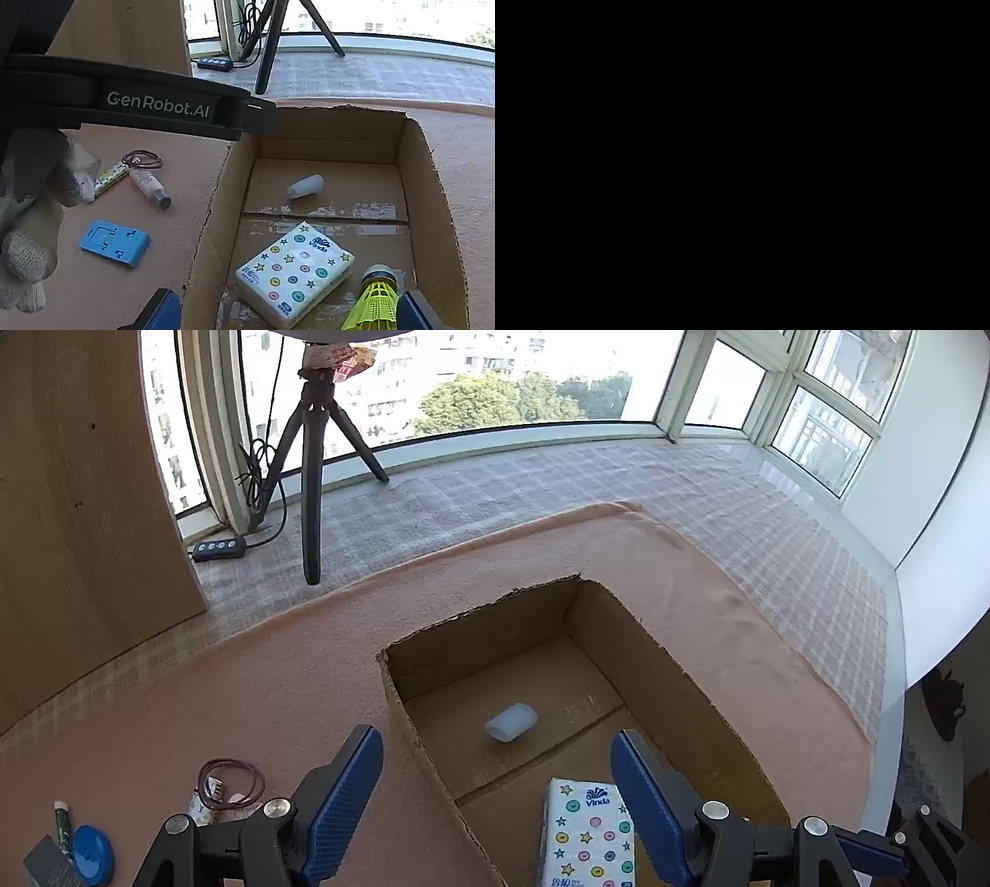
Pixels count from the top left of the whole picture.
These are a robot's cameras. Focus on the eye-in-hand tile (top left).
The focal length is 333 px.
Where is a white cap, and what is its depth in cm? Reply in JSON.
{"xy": [306, 187], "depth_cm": 30.6}
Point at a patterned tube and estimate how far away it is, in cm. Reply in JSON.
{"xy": [111, 173], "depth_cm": 35.0}
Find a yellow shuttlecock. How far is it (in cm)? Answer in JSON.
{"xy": [373, 328], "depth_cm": 17.9}
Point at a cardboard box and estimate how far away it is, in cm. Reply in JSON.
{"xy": [439, 208], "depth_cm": 23.3}
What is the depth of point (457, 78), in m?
0.501
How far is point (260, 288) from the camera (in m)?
0.220
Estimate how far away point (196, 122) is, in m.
0.114
